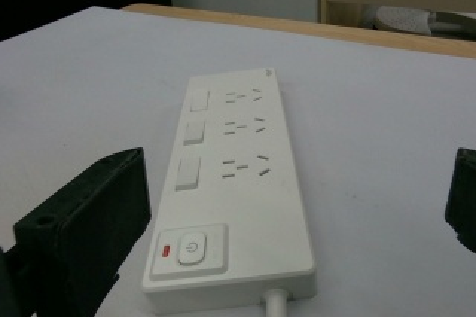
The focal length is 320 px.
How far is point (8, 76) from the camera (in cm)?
41.9
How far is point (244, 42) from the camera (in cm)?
43.3
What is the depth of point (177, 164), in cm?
21.9
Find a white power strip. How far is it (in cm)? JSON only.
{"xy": [231, 253], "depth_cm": 16.3}
